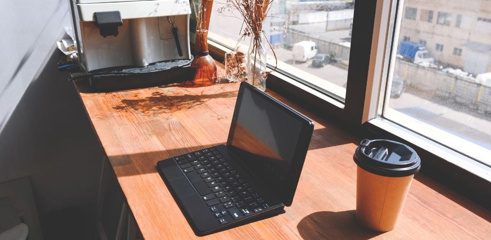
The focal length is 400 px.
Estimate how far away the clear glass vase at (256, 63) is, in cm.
135.1
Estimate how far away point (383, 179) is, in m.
0.700
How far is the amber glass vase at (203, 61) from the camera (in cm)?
152.4
